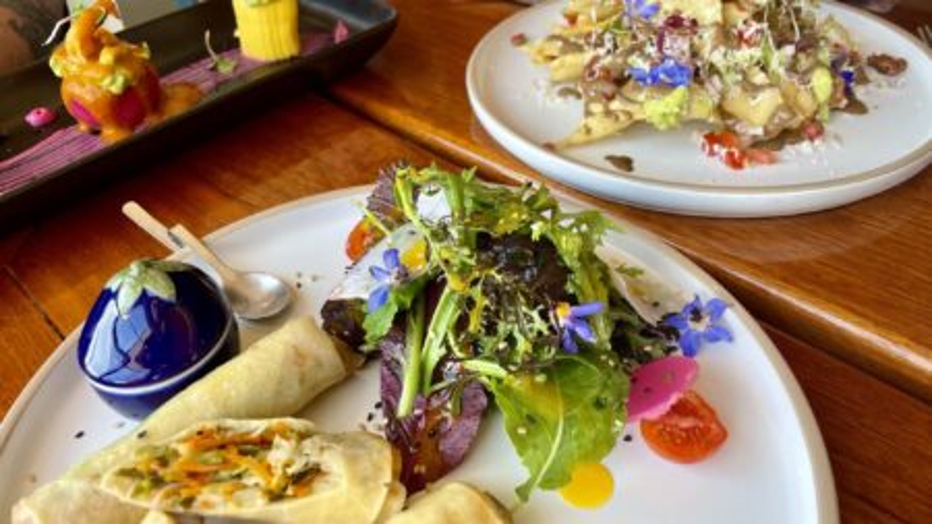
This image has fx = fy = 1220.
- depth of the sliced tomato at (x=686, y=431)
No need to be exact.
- 401 millimetres
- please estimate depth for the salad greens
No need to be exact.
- 403 millimetres
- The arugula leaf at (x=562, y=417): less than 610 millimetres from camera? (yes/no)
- yes
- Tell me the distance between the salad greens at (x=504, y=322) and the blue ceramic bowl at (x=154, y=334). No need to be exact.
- 116 millimetres
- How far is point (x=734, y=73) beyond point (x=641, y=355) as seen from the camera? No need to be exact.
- 123 millimetres
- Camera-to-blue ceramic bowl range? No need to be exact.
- 405 millimetres
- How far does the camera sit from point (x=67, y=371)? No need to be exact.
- 427 millimetres
